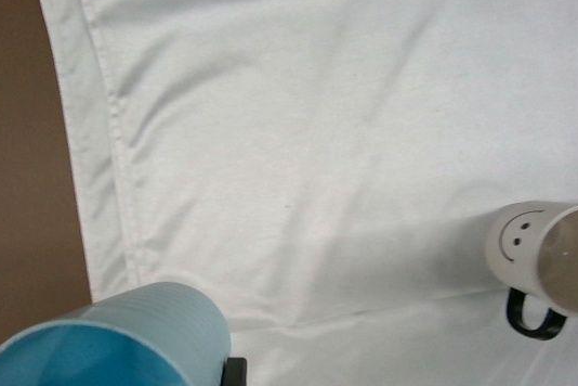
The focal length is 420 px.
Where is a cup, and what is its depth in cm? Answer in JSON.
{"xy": [538, 240], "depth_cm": 33.3}
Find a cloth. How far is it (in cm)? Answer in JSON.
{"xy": [302, 143], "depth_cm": 41.1}
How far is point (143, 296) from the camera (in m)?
0.153
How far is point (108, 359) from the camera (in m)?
0.184
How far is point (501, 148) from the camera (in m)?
0.403
